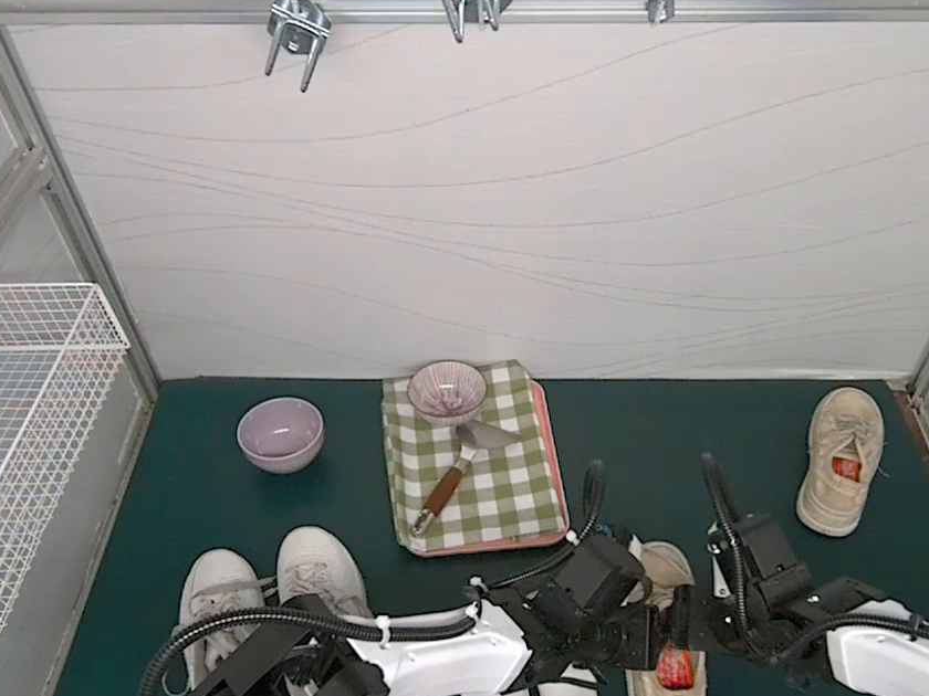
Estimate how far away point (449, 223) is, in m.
1.061
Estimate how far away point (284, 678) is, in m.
0.552
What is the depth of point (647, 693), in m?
0.867
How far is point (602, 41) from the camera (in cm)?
87.8
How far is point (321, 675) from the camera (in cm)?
53.7
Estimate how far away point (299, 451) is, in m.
1.077
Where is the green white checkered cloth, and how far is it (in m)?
(507, 493), 1.096 m
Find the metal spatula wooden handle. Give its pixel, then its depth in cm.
(473, 434), 118.3 cm
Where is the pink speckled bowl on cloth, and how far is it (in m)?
(441, 390), 1.192 m
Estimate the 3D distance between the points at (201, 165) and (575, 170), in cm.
45.8
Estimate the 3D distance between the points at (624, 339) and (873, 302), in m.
0.357
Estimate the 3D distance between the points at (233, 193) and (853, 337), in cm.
88.7
